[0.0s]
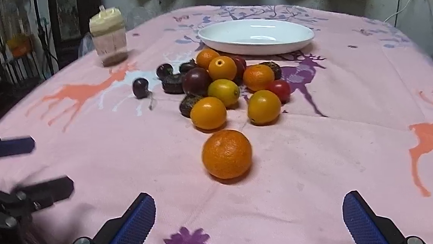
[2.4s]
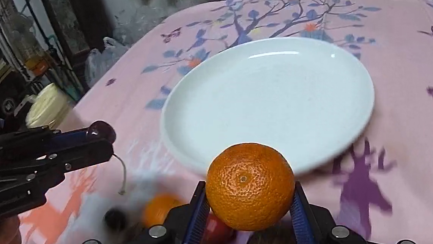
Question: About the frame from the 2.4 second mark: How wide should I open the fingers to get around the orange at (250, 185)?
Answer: about 43 mm

